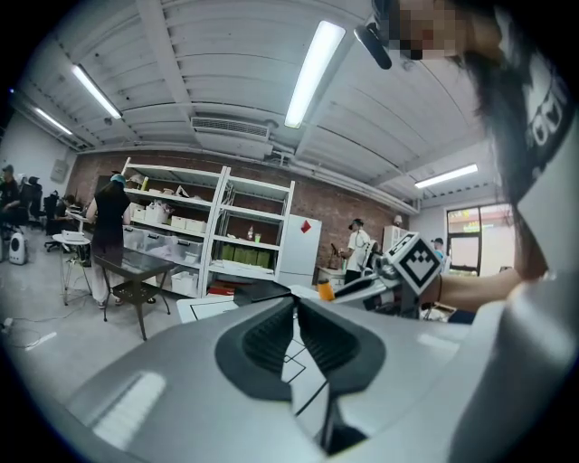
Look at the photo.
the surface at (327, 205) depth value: 2.9 meters.
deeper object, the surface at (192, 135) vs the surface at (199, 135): The surface at (192, 135).
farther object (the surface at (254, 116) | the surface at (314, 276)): The surface at (314, 276).
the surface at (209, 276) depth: 2.0 meters.
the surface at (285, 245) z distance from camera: 2.0 meters.
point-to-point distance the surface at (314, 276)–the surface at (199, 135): 3.4 meters.
